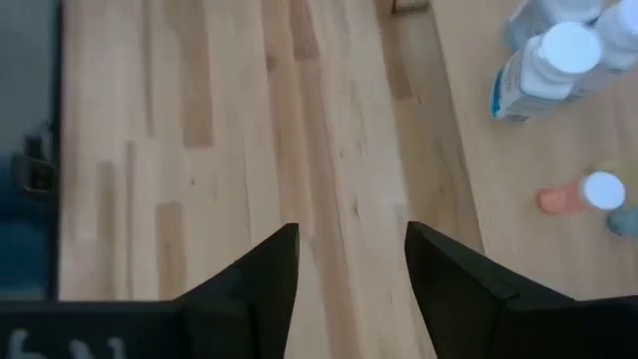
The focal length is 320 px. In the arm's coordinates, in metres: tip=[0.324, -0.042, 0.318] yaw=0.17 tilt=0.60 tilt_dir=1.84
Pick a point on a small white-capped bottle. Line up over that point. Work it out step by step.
Small white-capped bottle: pixel (616, 24)
Going straight down, the gripper lands at: (346, 255)
Offset right in the image ≈ 0.193 m
Offset up in the image ≈ 0.156 m
Image right, in the arm's axes = (cos(yaw), sin(yaw)) = (cos(0.17), sin(0.17)) = (0.986, 0.169)
Image up, in the arm's axes = (-sin(yaw), cos(yaw)) = (-0.169, 0.986)
Move = offset right * image right + offset up * image up = 0.193 * (0.986, 0.169) + 0.156 * (-0.169, 0.986) = (0.164, 0.186) m
New position = tip + move = (0.324, -0.042) + (0.164, 0.186) = (0.488, 0.144) m
Length of the move = sqrt(0.164^2 + 0.186^2) = 0.248 m
Already lined up (within 0.02 m)? 0.248 >= 0.02, so no
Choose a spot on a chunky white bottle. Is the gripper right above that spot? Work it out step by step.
Chunky white bottle: pixel (559, 55)
Going straight down, the gripper lands at: (346, 255)
Offset right in the image ≈ 0.149 m
Offset up in the image ≈ 0.132 m
Image right, in the arm's axes = (cos(yaw), sin(yaw)) = (cos(0.17), sin(0.17)) = (0.986, 0.169)
Image up, in the arm's axes = (-sin(yaw), cos(yaw)) = (-0.169, 0.986)
Move = offset right * image right + offset up * image up = 0.149 * (0.986, 0.169) + 0.132 * (-0.169, 0.986) = (0.125, 0.155) m
New position = tip + move = (0.324, -0.042) + (0.125, 0.155) = (0.449, 0.113) m
Length of the move = sqrt(0.125^2 + 0.155^2) = 0.199 m
Lined up (within 0.02 m)? 0.199 >= 0.02, so no
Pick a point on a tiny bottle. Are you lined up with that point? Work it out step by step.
Tiny bottle: pixel (596, 192)
Going straight down, the gripper lands at: (346, 255)
Offset right in the image ≈ 0.176 m
Offset up in the image ≈ 0.039 m
Image right, in the arm's axes = (cos(yaw), sin(yaw)) = (cos(0.17), sin(0.17)) = (0.986, 0.169)
Image up, in the arm's axes = (-sin(yaw), cos(yaw)) = (-0.169, 0.986)
Move = offset right * image right + offset up * image up = 0.176 * (0.986, 0.169) + 0.039 * (-0.169, 0.986) = (0.167, 0.068) m
New position = tip + move = (0.324, -0.042) + (0.167, 0.068) = (0.491, 0.026) m
Length of the move = sqrt(0.167^2 + 0.068^2) = 0.180 m
Lined up (within 0.02 m)? 0.180 >= 0.02, so no
